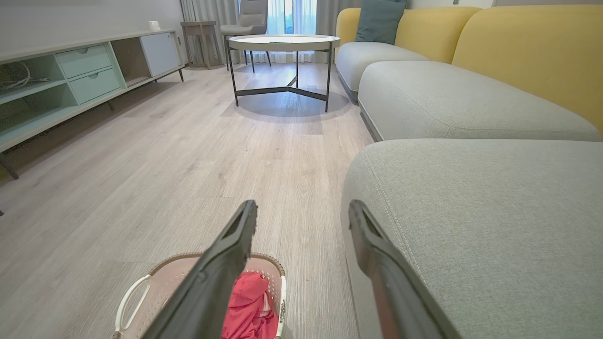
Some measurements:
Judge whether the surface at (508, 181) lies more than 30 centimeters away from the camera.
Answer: yes
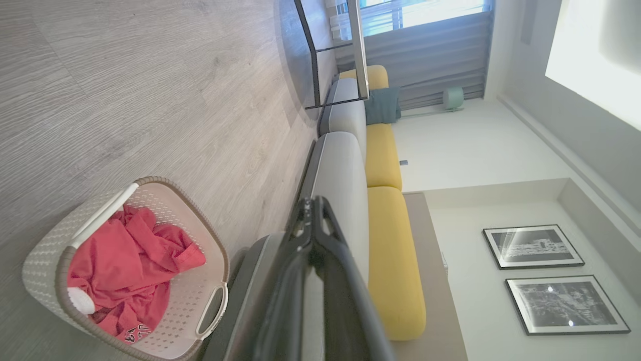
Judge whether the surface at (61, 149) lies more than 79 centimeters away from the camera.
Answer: no
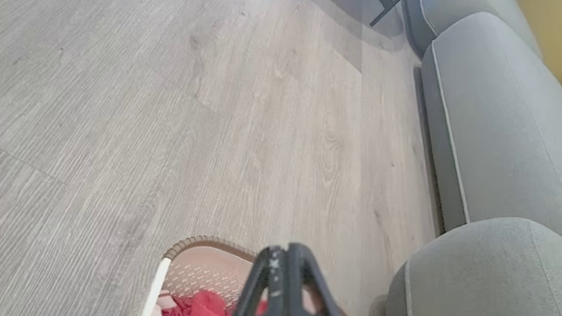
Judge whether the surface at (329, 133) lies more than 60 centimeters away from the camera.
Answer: yes
